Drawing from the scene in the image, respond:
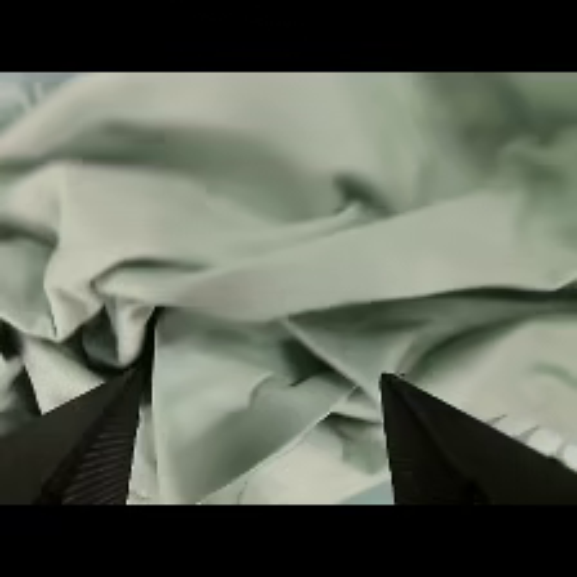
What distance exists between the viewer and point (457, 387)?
0.23 m
